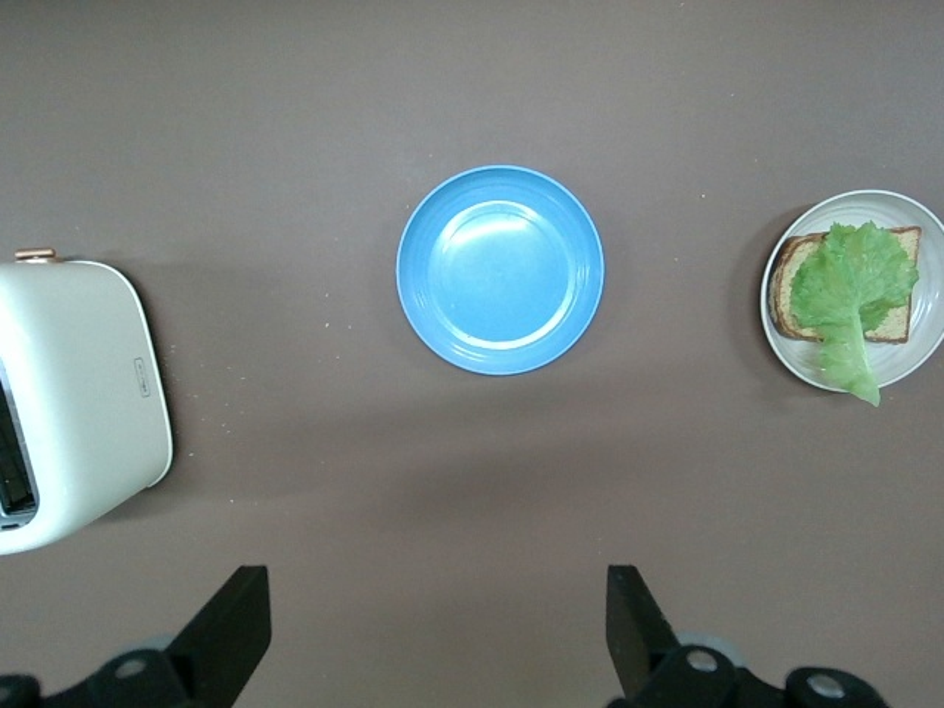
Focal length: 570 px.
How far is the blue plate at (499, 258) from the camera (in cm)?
54.5
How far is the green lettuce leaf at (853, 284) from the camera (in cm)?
52.8
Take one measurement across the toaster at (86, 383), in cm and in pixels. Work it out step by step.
Real size ≈ 23.3 cm
Opposite edges: (86, 261), (86, 522)
Size in pixels = 522 − 261 = 261 px
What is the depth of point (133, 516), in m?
0.601
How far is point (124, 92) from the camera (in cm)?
53.6
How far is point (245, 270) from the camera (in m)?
0.564
